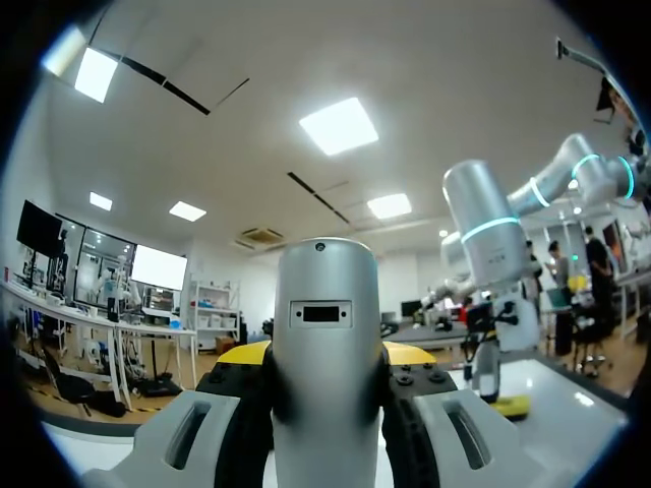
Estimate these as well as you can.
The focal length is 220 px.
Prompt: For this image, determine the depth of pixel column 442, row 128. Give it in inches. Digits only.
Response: 70.1

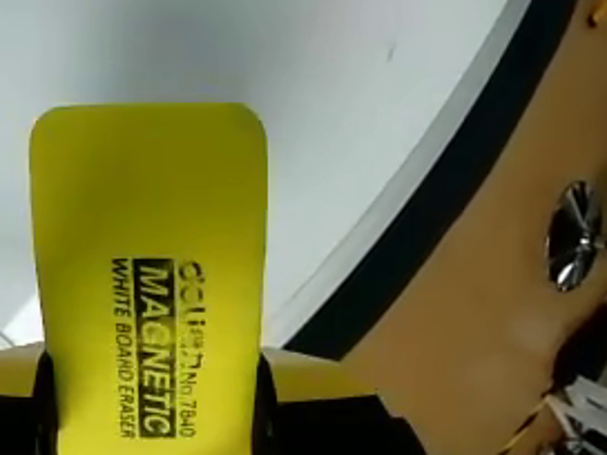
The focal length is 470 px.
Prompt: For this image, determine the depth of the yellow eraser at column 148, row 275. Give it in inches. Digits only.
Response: 3.3

